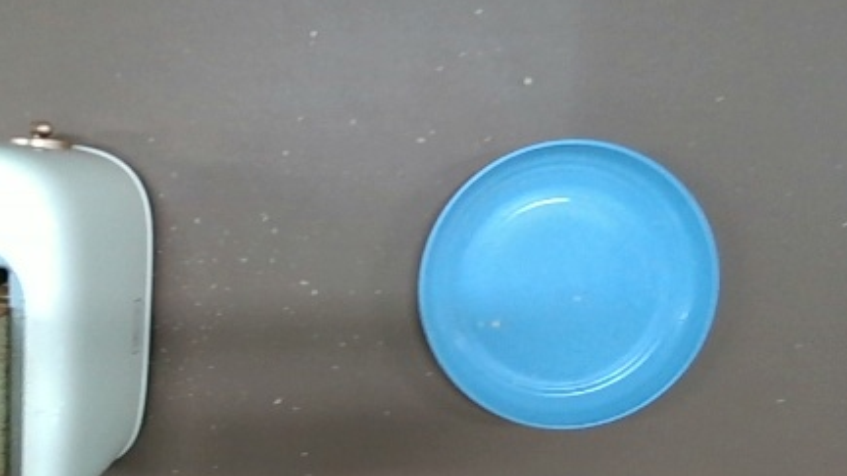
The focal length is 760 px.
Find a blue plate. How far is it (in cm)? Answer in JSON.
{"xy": [567, 288], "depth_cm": 52.8}
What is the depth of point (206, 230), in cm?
54.4
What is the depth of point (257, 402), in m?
0.56
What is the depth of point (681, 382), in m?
0.54
